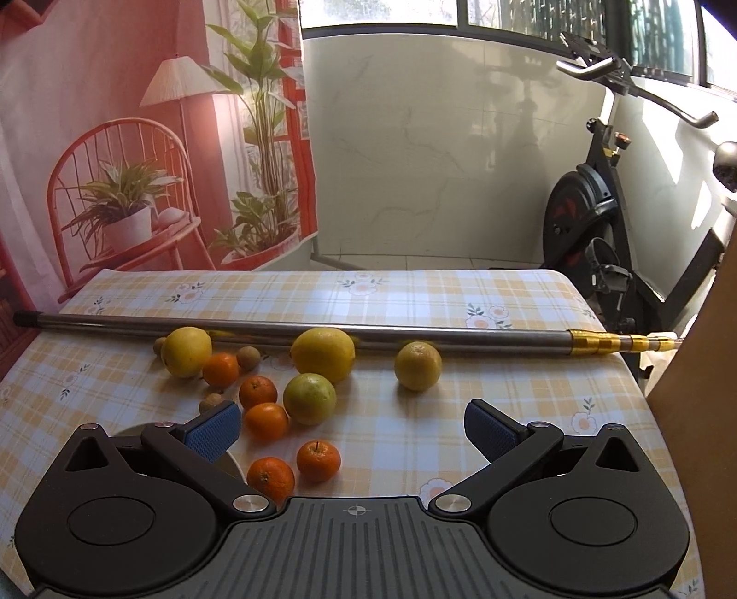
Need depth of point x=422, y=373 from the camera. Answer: 31.6 centimeters
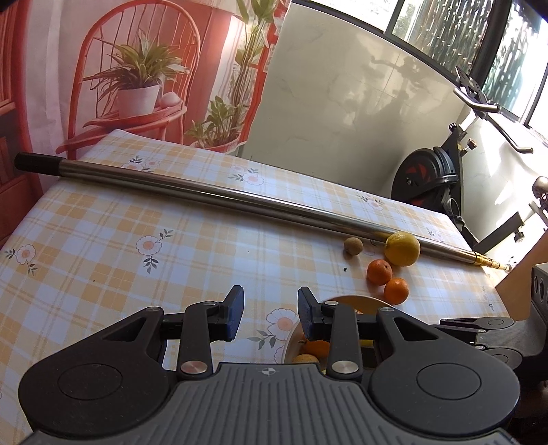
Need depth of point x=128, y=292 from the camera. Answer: 22.9 centimeters
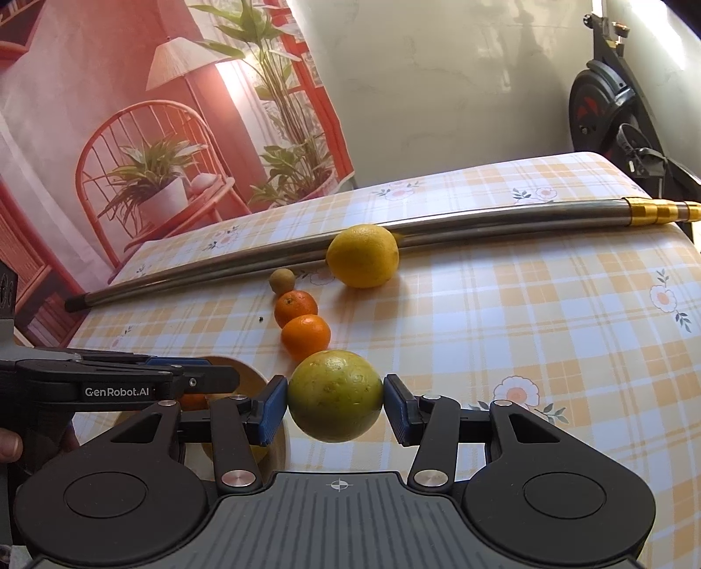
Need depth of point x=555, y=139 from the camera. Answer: 104.5 centimeters
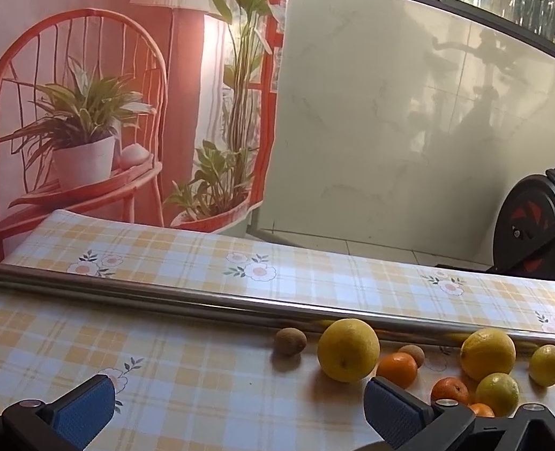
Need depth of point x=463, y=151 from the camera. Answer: 145.4 centimeters
